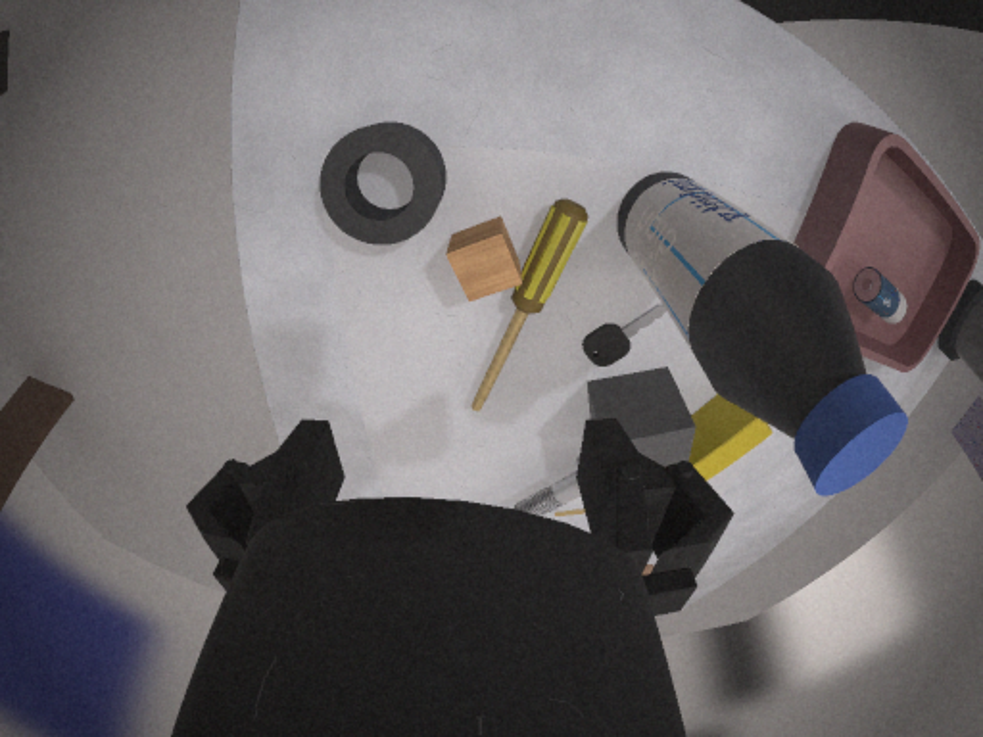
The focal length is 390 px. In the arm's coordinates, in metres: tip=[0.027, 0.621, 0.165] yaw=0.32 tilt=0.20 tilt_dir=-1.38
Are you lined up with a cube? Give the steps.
Cube: pixel (484, 260)
Spot straight below the gripper: (474, 279)
Gap right in the image ≈ 0.008 m
Gap up in the image ≈ 0.023 m
Image right, in the arm's axes = (cos(yaw), sin(yaw)) = (cos(0.32), sin(0.32)) = (0.949, 0.315)
Image up, in the arm's axes = (-sin(yaw), cos(yaw)) = (-0.315, 0.949)
Move = gap right · image right + gap up · image up = 0.008 · (0.949, 0.315) + 0.023 · (-0.315, 0.949) = (0.000, 0.024) m
Goal = tip + move = (0.027, 0.621) + (0.000, 0.024) = (0.027, 0.645) m
Distance to move = √(0.000² + 0.024²) = 0.024 m
Lined up (within 0.02 m)? 0.024 ≥ 0.02, so no
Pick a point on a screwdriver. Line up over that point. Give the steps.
Screwdriver: pixel (538, 279)
Spot straight below the gripper: (474, 279)
Gap right in the image ≈ 0.033 m
Gap up in the image ≈ 0.010 m
Image right, in the arm's axes = (cos(yaw), sin(yaw)) = (cos(0.32), sin(0.32)) = (0.949, 0.315)
Image up, in the arm's axes = (-sin(yaw), cos(yaw)) = (-0.315, 0.949)
Move = gap right · image right + gap up · image up = 0.033 · (0.949, 0.315) + 0.010 · (-0.315, 0.949) = (0.028, 0.020) m
Goal = tip + move = (0.027, 0.621) + (0.028, 0.020) = (0.055, 0.641) m
Distance to move = √(0.028² + 0.020²) = 0.034 m
Lined up before moving (within 0.02 m)? 0.034 ≥ 0.02, so no
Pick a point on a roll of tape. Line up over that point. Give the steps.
Roll of tape: pixel (358, 206)
Spot straight below the gripper: (474, 279)
Gap right in the image ≈ -0.053 m
Gap up in the image ≈ 0.048 m
Image right, in the arm's axes = (cos(yaw), sin(yaw)) = (cos(0.32), sin(0.32)) = (0.949, 0.315)
Image up, in the arm's axes = (-sin(yaw), cos(yaw)) = (-0.315, 0.949)
Move = gap right · image right + gap up · image up = -0.053 · (0.949, 0.315) + 0.048 · (-0.315, 0.949) = (-0.065, 0.029) m
Goal = tip + move = (0.027, 0.621) + (-0.065, 0.029) = (-0.038, 0.650) m
Distance to move = √((-0.065)² + 0.029²) = 0.071 m
Lined up before moving (within 0.02 m)? 0.071 ≥ 0.02, so no
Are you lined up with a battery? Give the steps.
Battery: pixel (880, 294)
Spot straight below the gripper: (474, 279)
Gap right in the image ≈ 0.262 m
Gap up in the image ≈ 0.026 m (measured in the arm's xy plane; from this camera angle, the point appears below the landing spot)
Image right, in the arm's axes = (cos(yaw), sin(yaw)) = (cos(0.32), sin(0.32)) = (0.949, 0.315)
Image up, in the arm's axes = (-sin(yaw), cos(yaw)) = (-0.315, 0.949)
Move = gap right · image right + gap up · image up = 0.262 · (0.949, 0.315) + 0.026 · (-0.315, 0.949) = (0.240, 0.107) m
Goal = tip + move = (0.027, 0.621) + (0.240, 0.107) = (0.267, 0.728) m
Distance to move = √(0.240² + 0.107²) = 0.263 m
Lined up (within 0.02 m)? 0.263 ≥ 0.02, so no
